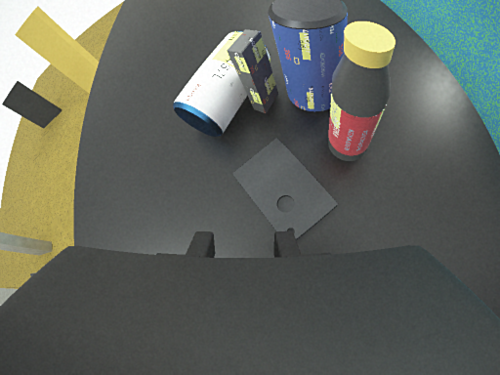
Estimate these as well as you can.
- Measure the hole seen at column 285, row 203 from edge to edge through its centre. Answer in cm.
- 1.7 cm
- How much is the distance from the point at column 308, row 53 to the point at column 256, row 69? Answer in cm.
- 5.8 cm
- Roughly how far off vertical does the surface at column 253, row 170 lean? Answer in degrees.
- 90 degrees
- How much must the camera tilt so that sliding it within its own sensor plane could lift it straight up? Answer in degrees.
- 68 degrees
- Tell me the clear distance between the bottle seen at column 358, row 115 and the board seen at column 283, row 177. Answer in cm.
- 3.3 cm
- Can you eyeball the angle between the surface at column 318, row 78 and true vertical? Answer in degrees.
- 0 degrees
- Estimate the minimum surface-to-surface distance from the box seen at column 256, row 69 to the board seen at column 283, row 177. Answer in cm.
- 4.0 cm
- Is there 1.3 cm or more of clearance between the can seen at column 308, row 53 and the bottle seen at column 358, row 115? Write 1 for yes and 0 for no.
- 1
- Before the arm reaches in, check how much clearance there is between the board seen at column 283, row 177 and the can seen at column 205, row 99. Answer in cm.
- 4.2 cm
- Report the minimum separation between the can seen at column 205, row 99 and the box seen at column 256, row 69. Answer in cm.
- 0.4 cm
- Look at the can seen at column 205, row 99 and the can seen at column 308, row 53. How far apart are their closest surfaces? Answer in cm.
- 2.8 cm
